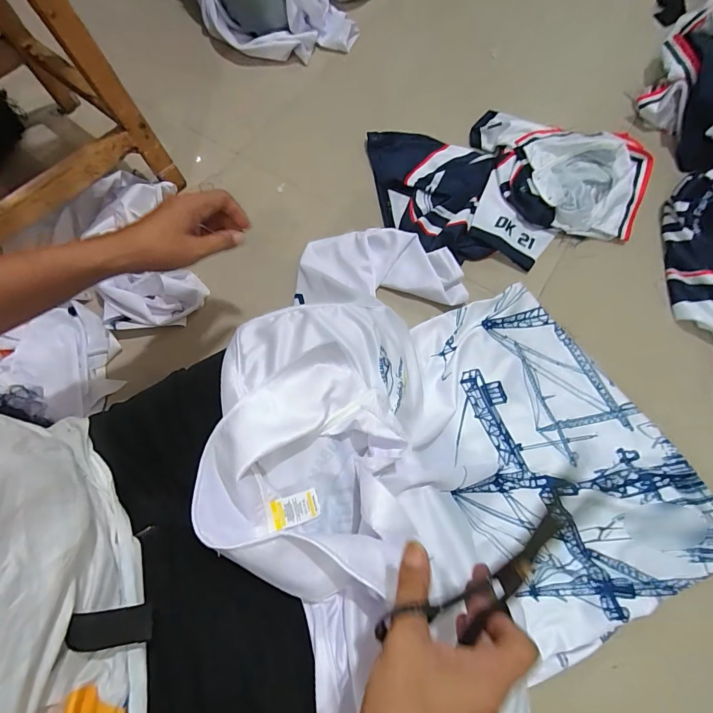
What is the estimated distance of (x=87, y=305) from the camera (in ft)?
2.087

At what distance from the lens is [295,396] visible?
0.412 meters

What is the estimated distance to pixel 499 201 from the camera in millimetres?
691

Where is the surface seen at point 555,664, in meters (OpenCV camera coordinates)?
(0.232, 0.359, 0.466)

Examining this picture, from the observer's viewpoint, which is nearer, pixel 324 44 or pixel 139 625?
pixel 139 625

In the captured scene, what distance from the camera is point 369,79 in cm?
81.5

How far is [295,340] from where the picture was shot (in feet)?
1.449

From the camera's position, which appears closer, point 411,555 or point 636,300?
point 411,555

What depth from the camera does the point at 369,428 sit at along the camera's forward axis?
1.387 feet

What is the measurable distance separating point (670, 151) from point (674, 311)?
1.177 feet

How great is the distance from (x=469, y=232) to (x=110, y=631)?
2.189ft

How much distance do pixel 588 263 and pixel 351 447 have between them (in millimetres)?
524

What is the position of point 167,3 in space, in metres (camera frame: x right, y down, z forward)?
(-0.426, -0.794, 0.901)

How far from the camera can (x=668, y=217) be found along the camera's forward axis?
679mm

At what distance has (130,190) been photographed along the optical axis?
2.163 ft

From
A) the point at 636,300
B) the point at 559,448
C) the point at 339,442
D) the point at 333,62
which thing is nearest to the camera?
the point at 339,442

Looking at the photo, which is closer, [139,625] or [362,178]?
[139,625]

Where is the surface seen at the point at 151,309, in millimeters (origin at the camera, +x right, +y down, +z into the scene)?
(-316, -72, 616)

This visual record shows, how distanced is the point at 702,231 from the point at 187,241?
77.0 centimetres

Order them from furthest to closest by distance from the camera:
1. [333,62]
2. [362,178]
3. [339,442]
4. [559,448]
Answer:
[333,62] → [362,178] → [559,448] → [339,442]

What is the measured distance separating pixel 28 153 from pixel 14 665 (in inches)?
34.59

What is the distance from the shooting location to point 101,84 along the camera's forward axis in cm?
52.8

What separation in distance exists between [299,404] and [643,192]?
703 mm
